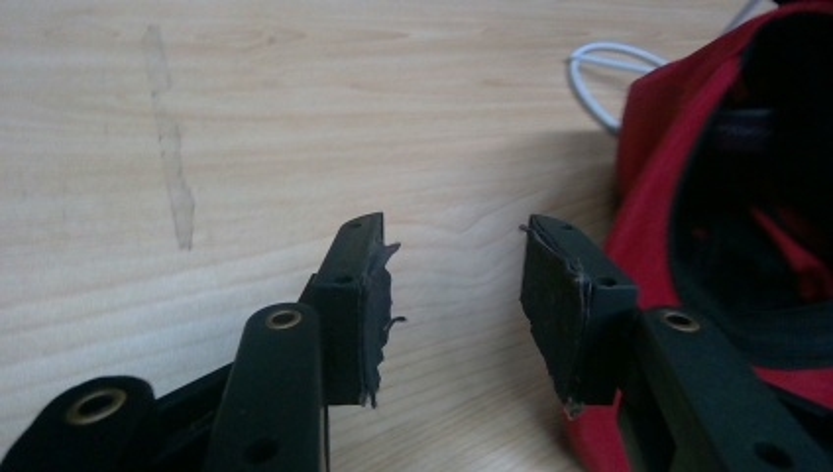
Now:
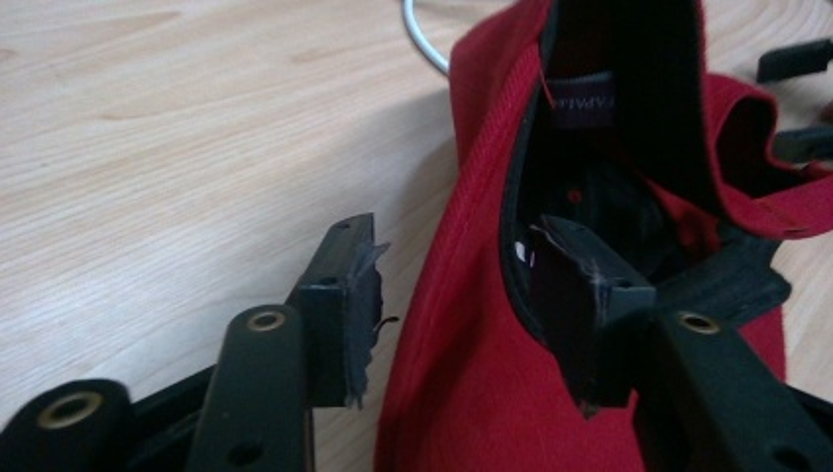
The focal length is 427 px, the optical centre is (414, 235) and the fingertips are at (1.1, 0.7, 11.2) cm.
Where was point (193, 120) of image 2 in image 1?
[410, 103]
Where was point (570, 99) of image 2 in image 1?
[730, 128]
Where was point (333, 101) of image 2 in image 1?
[510, 116]
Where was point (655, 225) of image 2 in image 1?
[776, 271]
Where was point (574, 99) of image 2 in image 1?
[733, 128]
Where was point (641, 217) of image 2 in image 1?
[762, 262]
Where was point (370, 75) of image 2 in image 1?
[539, 106]
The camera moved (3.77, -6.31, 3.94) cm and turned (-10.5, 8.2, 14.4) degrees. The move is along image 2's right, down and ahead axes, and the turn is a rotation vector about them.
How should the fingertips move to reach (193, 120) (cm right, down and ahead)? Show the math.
In image 1: (410, 103)
Lens distortion: small
With the camera's turn undone = (410, 103) rotated by (10.5, -8.2, -14.4) degrees = (300, 22)
Shift in x = 300 − 193 = 107 px
Pixels from centre = 300 − 414 = -114 px
Depth = (focal length × move right − pixels from centre × move ahead) ÷ shift = (427 × 3.77 − (-114) × 3.94) ÷ 107 = (1609.79 − (-449.16)) ÷ 107 = 2058.95 ÷ 107 = 19.2 cm
Right of the camera = (x − centre x) × depth ÷ focal length = (193 − 414) × 19.2 ÷ 427 = -9.9 cm
Down from the camera = (y − centre y) × depth ÷ focal length = (120 − 235) × 19.2 ÷ 427 = -5.2 cm
Offset = (right, down, depth) − fingertips = (-9.9, -5.2, 19.2) − (1.1, 0.7, 11.2) = (-11.0, -5.9, 8.0) cm
If I closed now, would that point be between the fingertips? no
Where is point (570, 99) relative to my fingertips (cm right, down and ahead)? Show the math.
In image 1: (730, 128)
Lens distortion: small
With the camera's turn undone = (730, 128) rotated by (10.5, -8.2, -14.4) degrees = (620, -15)
Shift in y = -15 − 99 = -114 px
Pixels from centre = -15 − 235 = -250 px
Depth = (focal length × move down − pixels from centre × move ahead) ÷ shift = (427 × (-6.31) − (-250) × 3.94) ÷ (-114) = (-2694.37 − (-985)) ÷ (-114) = -1709.37 ÷ (-114) = 15.0 cm
Right of the camera = (x − centre x) × depth ÷ focal length = (570 − 414) × 15.0 ÷ 427 = 5.5 cm
Down from the camera = (y − centre y) × depth ÷ focal length = (99 − 235) × 15.0 ÷ 427 = -4.8 cm
Offset = (right, down, depth) − fingertips = (5.5, -4.8, 15.0) − (1.1, 0.7, 11.2) = (4.4, -5.5, 3.8) cm
If I closed now, would that point be between the fingertips? no
